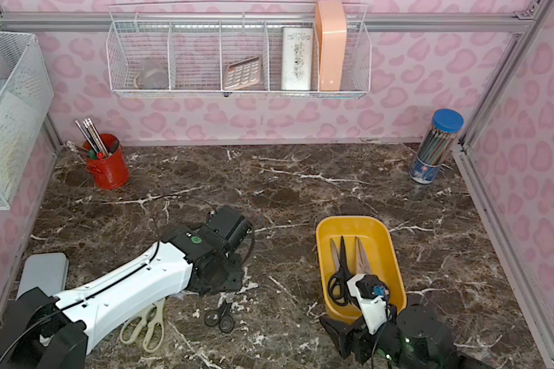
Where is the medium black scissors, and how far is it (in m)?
(220, 317), 0.905 m
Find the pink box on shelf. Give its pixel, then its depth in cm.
(330, 19), 82.9 cm
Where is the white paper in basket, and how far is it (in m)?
(13, 123), 0.877 m
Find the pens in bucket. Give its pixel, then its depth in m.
(97, 149), 1.102 m
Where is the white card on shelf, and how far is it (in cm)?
(296, 57), 94.4 cm
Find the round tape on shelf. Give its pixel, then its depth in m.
(150, 78), 0.952 m
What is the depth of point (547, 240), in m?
0.97
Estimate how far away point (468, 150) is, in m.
1.27
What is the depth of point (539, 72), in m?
0.98
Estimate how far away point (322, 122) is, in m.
1.23
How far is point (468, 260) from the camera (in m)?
0.99
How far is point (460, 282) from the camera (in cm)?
95.6
